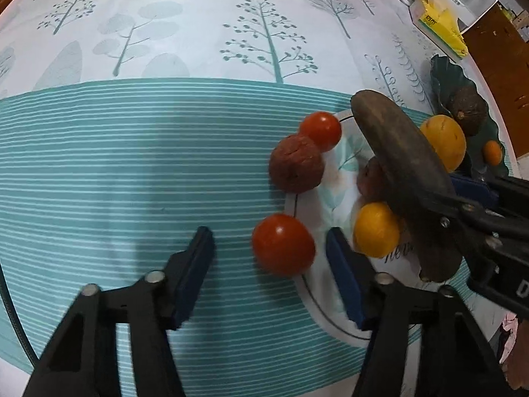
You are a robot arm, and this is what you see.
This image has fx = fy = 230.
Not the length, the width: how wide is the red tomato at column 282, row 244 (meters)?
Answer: 0.029
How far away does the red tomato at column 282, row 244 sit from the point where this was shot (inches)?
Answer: 4.1
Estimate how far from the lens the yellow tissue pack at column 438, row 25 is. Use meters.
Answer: 0.289
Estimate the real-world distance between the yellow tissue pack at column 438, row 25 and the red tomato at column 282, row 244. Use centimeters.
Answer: 48.8
